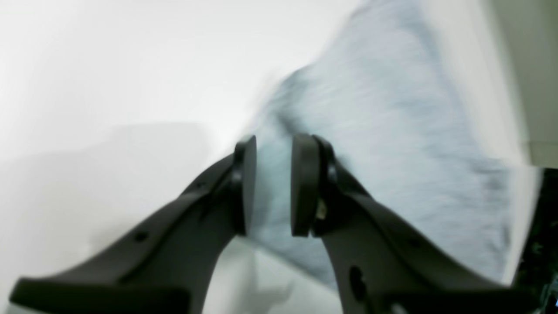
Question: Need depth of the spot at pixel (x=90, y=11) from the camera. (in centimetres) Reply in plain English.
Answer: It's roughly 14.7 centimetres from the lens.

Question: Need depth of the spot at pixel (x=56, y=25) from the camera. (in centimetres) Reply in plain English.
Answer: It's roughly 13.9 centimetres from the lens.

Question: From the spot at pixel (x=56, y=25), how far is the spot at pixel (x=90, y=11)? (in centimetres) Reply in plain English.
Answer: It comes to 2.1 centimetres.

